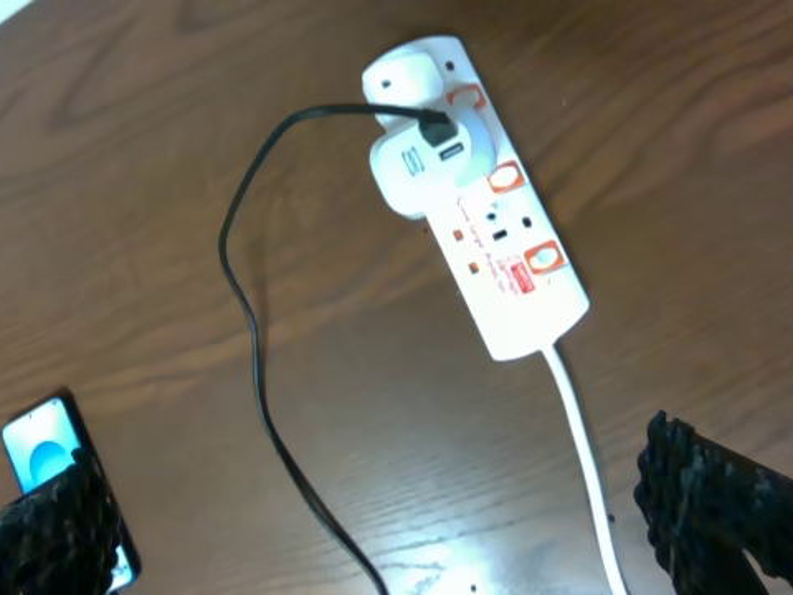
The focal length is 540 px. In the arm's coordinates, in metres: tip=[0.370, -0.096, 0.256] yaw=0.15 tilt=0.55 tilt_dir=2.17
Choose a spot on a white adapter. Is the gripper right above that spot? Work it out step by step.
White adapter: pixel (403, 166)
Where the gripper would land: (462, 372)
Offset right in the image ≈ -0.026 m
Offset up in the image ≈ 0.119 m
Image right, in the arm's axes = (cos(yaw), sin(yaw)) = (cos(0.15), sin(0.15)) = (0.989, 0.149)
Image up, in the arm's axes = (-sin(yaw), cos(yaw)) = (-0.149, 0.989)
Move = offset right × image right + offset up × image up = -0.026 × (0.989, 0.149) + 0.119 × (-0.149, 0.989) = (-0.043, 0.114) m
Goal = tip + move = (0.370, -0.096) + (-0.043, 0.114) = (0.327, 0.018) m
Distance to move = √((-0.043)² + 0.114²) = 0.122 m
Lined up (within 0.02 m)? 0.122 ≥ 0.02, so no
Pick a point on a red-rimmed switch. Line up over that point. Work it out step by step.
Red-rimmed switch: pixel (544, 258)
Where the gripper would land: (462, 372)
Offset right in the image ≈ 0.051 m
Offset up in the image ≈ 0.069 m
Image right, in the arm's axes = (cos(yaw), sin(yaw)) = (cos(0.15), sin(0.15)) = (0.989, 0.149)
Image up, in the arm's axes = (-sin(yaw), cos(yaw)) = (-0.149, 0.989)
Move = offset right × image right + offset up × image up = 0.051 × (0.989, 0.149) + 0.069 × (-0.149, 0.989) = (0.040, 0.076) m
Goal = tip + move = (0.370, -0.096) + (0.040, 0.076) = (0.410, -0.020) m
Distance to move = √(0.040² + 0.076²) = 0.086 m
Lined up to begin with (within 0.02 m)? 0.086 ≥ 0.02, so no
